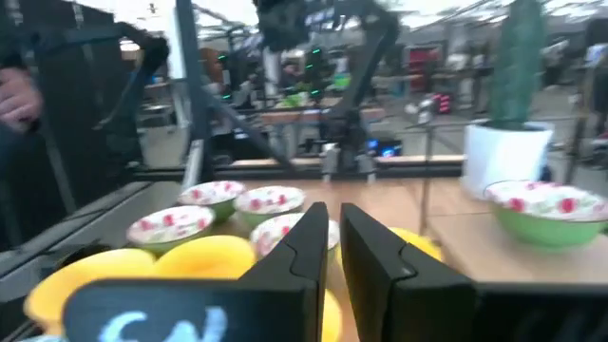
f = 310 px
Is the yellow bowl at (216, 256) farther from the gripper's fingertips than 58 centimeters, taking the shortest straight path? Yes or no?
No
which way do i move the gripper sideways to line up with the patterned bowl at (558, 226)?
right
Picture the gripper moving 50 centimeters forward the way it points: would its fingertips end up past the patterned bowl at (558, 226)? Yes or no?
Yes
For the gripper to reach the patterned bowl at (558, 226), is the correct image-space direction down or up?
down
